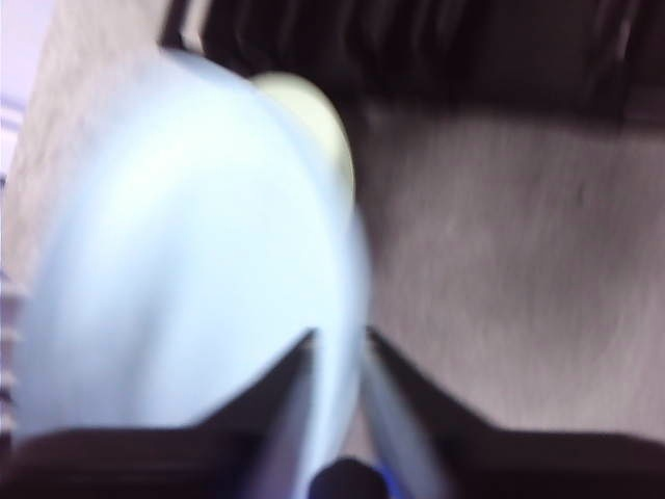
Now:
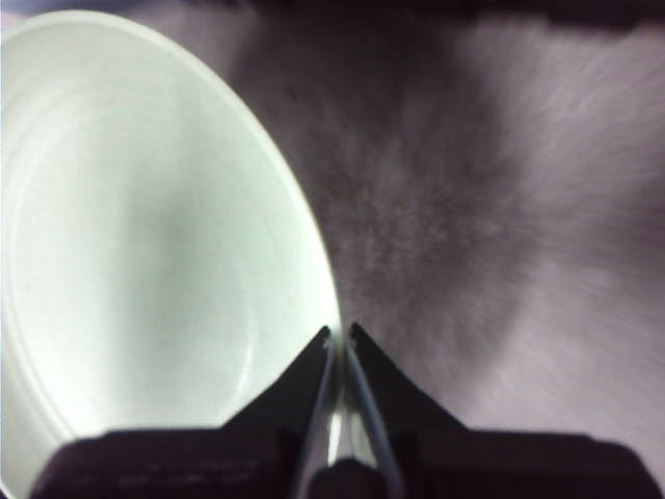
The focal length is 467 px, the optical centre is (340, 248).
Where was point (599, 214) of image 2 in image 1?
[456, 197]
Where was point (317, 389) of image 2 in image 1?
on the gripper
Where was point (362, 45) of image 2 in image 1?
[345, 116]
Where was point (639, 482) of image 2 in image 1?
on the gripper
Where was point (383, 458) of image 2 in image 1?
on the gripper
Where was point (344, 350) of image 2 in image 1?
on the gripper
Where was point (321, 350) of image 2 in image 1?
on the gripper
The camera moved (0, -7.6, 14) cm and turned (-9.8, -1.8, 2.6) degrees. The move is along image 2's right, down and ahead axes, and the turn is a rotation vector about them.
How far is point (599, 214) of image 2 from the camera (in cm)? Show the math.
Same point in image 1: (456, 197)
Lens distortion: small
Corrected for the turn = (456, 197) rotated by (9.8, 1.8, -2.6) degrees = (472, 107)
Parallax in x = 472 − 599 = -127 px
Pixels from centre = 472 − 340 = 132 px
Depth = (focal length × move right − pixels from centre × move ahead) / parallax = (467 × 0 − 132 × 14) / (-127) = (0 − 1848) / (-127) = -1848 / (-127) = 14.6 cm
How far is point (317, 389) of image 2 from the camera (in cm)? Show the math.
Same point in image 1: it moves with the camera, so can't triangulate
Depth by eye ≈ 9.3 cm
